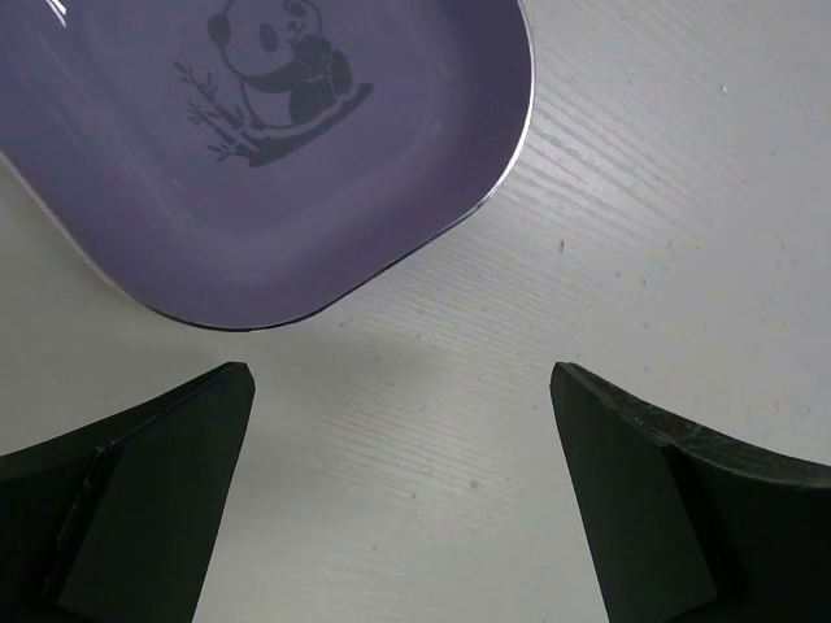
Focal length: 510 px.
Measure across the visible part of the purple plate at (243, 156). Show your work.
Real span ≈ 14.1 cm
Edge pixels: (12, 164), (510, 164)
Span in the image = 510 - 12 = 498 px
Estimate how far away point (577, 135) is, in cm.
19.4
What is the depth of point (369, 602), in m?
0.221
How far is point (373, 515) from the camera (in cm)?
21.1
